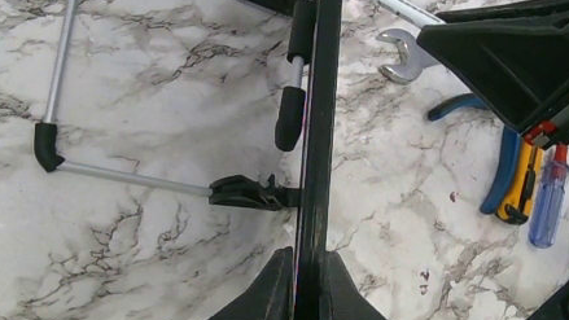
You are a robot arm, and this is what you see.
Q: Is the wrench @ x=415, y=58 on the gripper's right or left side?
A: right
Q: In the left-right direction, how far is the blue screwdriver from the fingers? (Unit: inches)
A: 8.7 inches right
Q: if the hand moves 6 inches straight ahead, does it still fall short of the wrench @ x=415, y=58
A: yes
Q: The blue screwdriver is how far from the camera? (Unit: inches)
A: ~20.0 inches
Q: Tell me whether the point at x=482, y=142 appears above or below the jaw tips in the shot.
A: above
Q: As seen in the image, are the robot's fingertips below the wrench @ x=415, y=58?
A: yes
